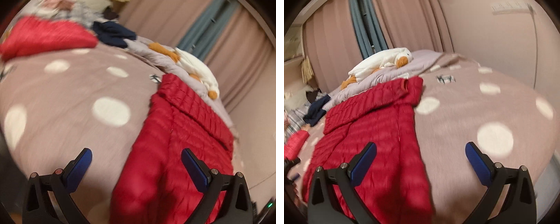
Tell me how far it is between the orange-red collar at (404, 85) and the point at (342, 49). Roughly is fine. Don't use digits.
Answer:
One hundred fifty-nine centimetres.
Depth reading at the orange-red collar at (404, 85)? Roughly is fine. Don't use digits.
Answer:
Thirty-four centimetres.
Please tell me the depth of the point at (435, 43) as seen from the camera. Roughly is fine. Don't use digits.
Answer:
One hundred twenty-nine centimetres.
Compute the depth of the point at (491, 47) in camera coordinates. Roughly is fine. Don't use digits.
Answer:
Sixty-eight centimetres.
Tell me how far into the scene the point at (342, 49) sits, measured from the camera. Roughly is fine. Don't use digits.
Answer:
One hundred four centimetres.
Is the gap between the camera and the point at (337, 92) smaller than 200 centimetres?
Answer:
Yes.
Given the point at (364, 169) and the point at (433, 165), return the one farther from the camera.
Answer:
The point at (433, 165).
